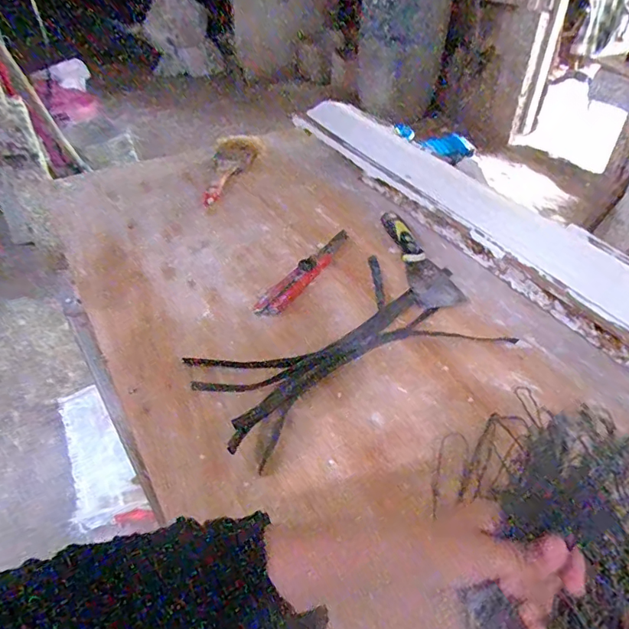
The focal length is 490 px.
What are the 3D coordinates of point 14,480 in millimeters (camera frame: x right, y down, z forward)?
(-778, 431, 1259)

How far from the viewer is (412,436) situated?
44.6 centimetres

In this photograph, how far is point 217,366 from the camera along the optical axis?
1.623ft

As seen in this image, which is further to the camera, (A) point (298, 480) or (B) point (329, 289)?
(B) point (329, 289)

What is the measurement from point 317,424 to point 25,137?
1614mm

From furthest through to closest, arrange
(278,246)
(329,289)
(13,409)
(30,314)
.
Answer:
(30,314)
(13,409)
(278,246)
(329,289)

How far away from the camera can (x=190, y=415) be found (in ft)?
1.488

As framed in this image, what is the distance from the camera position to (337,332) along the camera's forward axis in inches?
21.14

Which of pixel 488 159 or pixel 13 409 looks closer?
pixel 13 409

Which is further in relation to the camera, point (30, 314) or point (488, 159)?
point (488, 159)

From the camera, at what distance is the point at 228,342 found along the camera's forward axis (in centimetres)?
51.8

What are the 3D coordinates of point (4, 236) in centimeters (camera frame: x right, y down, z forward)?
(-122.4, -30.9, 191.9)

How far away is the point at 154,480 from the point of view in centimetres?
40.7

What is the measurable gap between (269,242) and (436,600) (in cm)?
46.7

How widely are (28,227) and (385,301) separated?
1780 millimetres

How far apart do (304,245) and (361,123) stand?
316 mm

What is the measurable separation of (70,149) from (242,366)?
5.827 ft

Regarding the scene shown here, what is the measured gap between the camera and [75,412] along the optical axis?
1.374 m

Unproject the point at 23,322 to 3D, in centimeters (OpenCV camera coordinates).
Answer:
(-100.9, 2.8, 168.6)

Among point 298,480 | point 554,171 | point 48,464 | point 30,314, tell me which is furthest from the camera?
point 554,171

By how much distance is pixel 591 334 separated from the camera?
1.718ft

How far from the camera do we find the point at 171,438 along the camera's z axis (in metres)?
0.436

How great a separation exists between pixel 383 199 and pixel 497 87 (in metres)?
2.239
